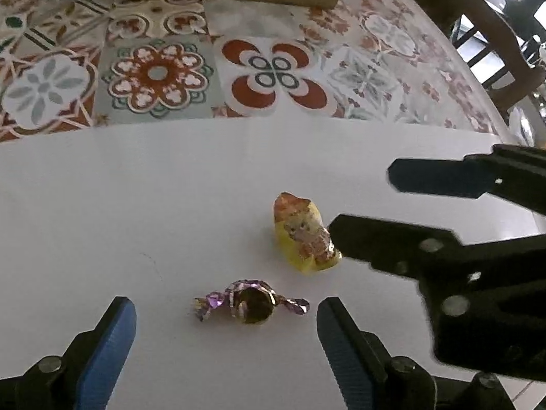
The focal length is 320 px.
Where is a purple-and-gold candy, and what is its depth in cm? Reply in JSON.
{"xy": [252, 301], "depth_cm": 14.7}
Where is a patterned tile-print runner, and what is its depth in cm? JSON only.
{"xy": [59, 53], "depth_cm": 21.5}
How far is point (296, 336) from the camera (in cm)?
15.8
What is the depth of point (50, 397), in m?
0.059
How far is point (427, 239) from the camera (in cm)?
8.9
